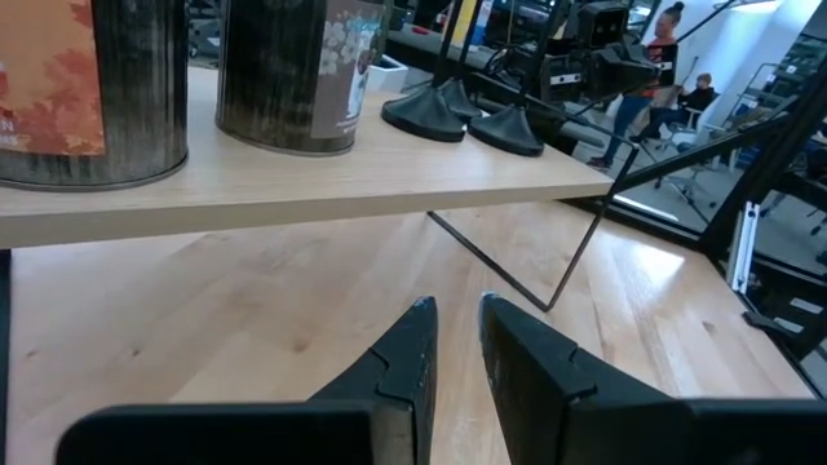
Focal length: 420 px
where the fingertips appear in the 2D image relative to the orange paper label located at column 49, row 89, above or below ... below
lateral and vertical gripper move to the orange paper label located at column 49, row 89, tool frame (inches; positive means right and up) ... -5, 2
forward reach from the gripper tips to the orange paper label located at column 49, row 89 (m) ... 0.03
